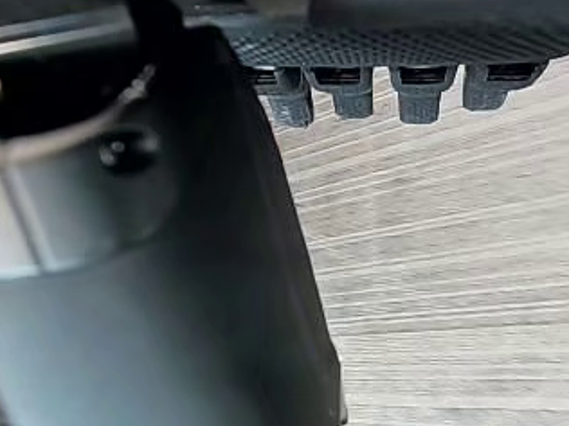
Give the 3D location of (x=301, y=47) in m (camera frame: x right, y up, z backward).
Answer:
(0.002, 0.021, -0.071)

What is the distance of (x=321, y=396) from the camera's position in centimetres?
6.6

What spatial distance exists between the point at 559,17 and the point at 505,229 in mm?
633

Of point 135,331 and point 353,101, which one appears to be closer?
point 135,331

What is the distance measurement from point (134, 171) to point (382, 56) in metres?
0.040

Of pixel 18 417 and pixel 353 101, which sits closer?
pixel 18 417

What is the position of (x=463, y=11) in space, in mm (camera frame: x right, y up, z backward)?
(20, 23, -58)

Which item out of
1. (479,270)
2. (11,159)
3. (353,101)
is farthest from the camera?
(479,270)

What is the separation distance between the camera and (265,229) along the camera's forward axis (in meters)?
0.061

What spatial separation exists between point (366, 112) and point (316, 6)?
72 millimetres

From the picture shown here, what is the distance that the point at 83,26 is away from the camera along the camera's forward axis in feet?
0.176

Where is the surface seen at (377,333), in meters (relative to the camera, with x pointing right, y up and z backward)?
(0.130, -0.173, -0.762)

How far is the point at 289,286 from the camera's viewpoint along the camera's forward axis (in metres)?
0.063

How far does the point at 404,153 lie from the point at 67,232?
751 millimetres

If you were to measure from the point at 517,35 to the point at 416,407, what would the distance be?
707mm

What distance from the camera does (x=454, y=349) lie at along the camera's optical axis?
2.194 feet

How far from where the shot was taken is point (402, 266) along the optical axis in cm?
74.6

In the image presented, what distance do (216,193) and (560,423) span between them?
644 mm

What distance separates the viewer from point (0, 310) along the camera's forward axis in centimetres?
5.2

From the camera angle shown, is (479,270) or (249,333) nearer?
(249,333)

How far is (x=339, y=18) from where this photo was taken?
6.2cm

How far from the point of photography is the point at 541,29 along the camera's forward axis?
0.063 m

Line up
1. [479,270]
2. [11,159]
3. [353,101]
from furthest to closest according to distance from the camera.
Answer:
[479,270]
[353,101]
[11,159]
